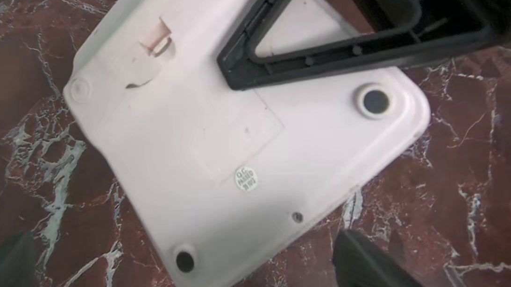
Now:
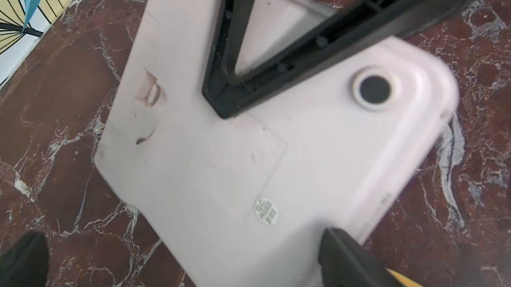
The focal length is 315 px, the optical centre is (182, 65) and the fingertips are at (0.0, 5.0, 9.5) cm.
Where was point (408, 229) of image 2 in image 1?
[316, 273]
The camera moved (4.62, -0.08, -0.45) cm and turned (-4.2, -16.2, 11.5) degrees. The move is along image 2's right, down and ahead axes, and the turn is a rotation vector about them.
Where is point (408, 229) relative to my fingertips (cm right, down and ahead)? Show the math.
Match in image 1: (316, 273)
Lens distortion: small
Without the rotation = (316, 273) rotated by (4.2, 16.2, -11.5) degrees = (475, 235)
Disparity in x = 475 - 408 = 67 px
Pixels from centre = 475 - 182 = 293 px
Depth = (focal length * move right - pixels from centre * move ahead) / disparity = (315 * 4.62 - 293 * (-0.45)) / 67 = (1455.3 - (-131.85)) / 67 = 1587.15 / 67 = 23.7 cm
Right of the camera ≈ 17.1 cm
Down from the camera ≈ 11.6 cm
From the fingertips = (right, down, depth) - fingertips = (17.1, 11.6, 23.7) - (0.0, 5.0, 9.5) = (17.1, 6.6, 14.2) cm
Would closing now pinch that exact spot? no
